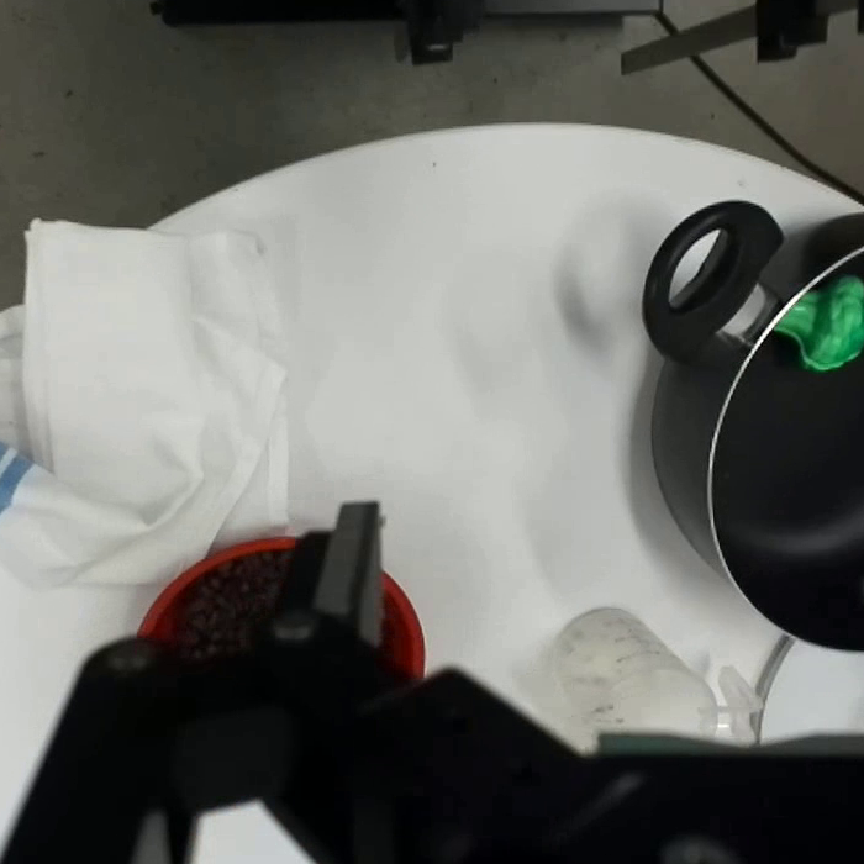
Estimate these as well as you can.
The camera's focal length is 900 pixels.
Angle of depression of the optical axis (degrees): 72
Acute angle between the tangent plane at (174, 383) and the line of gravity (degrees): 87
